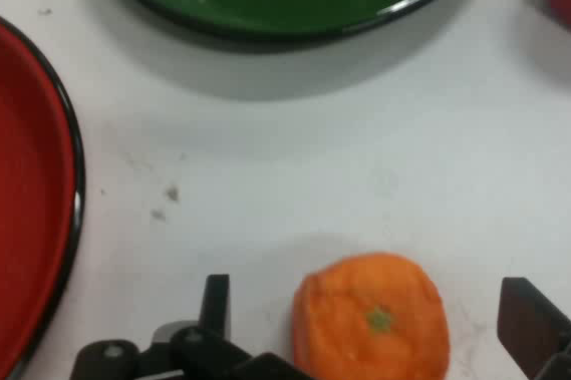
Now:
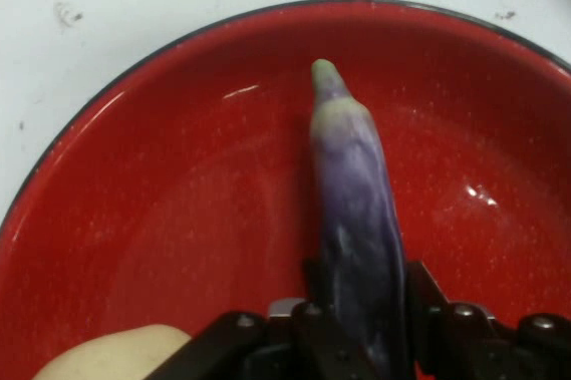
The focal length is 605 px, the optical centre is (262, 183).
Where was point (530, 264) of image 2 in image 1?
[9, 181]
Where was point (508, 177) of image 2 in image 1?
[8, 121]
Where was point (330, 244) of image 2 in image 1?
out of view
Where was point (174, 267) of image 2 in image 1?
out of view
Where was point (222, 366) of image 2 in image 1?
on the gripper
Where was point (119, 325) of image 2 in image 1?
out of view
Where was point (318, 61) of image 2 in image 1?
out of view
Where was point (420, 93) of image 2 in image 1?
out of view
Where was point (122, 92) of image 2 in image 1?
out of view
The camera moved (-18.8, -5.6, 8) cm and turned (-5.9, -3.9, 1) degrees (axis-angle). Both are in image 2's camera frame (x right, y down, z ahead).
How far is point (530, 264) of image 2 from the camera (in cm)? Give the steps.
Same point in image 1: (9, 181)
Lens distortion: small
Without the rotation = (9, 181) rotated by (5.9, 3.9, -1) degrees = (54, 123)
Shift in x = 54 - 530 = -476 px
Pixels from centre = 54 - 262 = -208 px
Depth = (focal length * move right - pixels from centre * move ahead) / shift = (605 * (-18.8) - (-208) * 8) / (-476) = (-11374 - (-1664)) / (-476) = -9710 / (-476) = 20.4 cm
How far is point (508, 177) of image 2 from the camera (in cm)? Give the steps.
Same point in image 1: (8, 121)
Lens distortion: small
Without the rotation = (8, 121) rotated by (5.9, 3.9, -1) degrees = (50, 64)
Shift in x = 50 - 508 = -458 px
Pixels from centre = 50 - 262 = -212 px
Depth = (focal length * move right - pixels from centre * move ahead) / shift = (605 * (-18.8) - (-212) * 8) / (-458) = (-11374 - (-1696)) / (-458) = -9678 / (-458) = 21.1 cm
